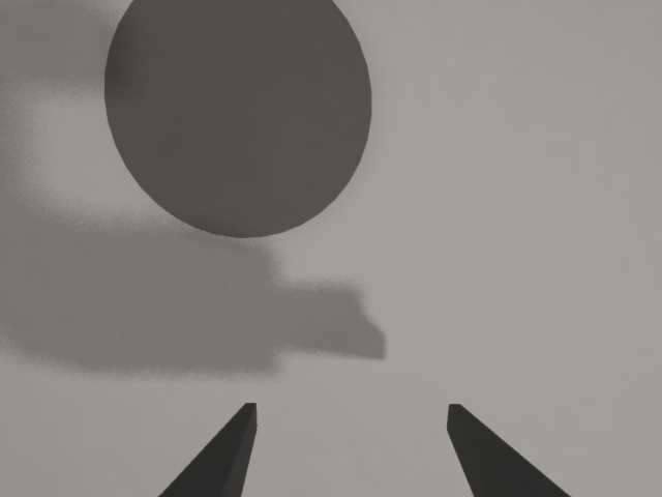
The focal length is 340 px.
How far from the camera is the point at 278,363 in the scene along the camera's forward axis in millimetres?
148

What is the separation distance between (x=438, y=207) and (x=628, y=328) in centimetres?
10.1

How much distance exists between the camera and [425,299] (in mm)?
143

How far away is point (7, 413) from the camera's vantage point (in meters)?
0.15

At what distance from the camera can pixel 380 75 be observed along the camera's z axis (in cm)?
12.4

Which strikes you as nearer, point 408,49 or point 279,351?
point 408,49

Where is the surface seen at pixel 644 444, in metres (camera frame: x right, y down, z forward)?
(0.148, 0.092, 0.158)

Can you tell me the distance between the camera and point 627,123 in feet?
0.42

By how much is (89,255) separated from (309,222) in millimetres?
91

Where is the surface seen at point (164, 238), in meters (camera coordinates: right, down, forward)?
(-0.067, -0.004, 0.136)

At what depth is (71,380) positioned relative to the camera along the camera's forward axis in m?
0.15

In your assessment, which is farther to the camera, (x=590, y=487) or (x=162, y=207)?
(x=590, y=487)

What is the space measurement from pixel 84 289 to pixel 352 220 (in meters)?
0.12

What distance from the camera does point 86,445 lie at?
6.12 inches

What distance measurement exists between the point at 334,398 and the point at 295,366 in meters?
0.02

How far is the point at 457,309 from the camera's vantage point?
0.14m
